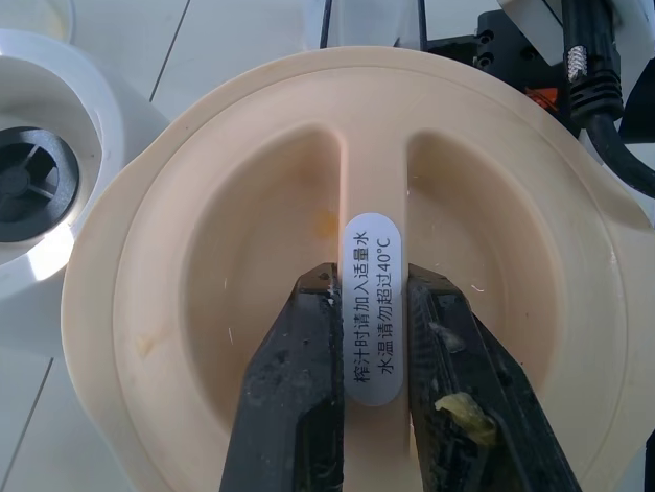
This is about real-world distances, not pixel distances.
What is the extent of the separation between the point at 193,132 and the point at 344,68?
0.155ft

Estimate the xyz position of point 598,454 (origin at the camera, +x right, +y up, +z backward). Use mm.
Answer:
(64, -49, -96)

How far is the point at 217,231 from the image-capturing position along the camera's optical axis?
11.2 centimetres

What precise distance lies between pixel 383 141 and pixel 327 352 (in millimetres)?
65

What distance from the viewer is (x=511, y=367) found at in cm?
6.6

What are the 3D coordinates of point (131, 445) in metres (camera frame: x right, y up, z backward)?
(-0.045, -0.046, -0.094)

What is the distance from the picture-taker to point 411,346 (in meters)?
0.083

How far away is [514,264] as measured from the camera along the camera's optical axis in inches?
4.64

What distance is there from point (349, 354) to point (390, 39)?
292 millimetres

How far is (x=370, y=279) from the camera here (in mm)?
92

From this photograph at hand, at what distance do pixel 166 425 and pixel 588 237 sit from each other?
11.5 centimetres

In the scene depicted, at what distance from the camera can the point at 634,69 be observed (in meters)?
0.110

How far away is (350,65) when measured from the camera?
122 mm

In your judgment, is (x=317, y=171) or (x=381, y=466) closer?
(x=381, y=466)

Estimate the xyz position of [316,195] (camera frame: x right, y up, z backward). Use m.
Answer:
(-0.004, 0.015, -0.125)

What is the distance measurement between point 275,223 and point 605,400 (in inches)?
3.83

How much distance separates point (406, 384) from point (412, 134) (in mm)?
66

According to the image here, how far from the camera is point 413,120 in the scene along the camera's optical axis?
115 mm

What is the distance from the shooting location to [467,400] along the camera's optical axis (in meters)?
0.061

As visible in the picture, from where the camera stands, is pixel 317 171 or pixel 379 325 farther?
pixel 317 171

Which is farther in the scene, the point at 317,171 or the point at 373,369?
the point at 317,171
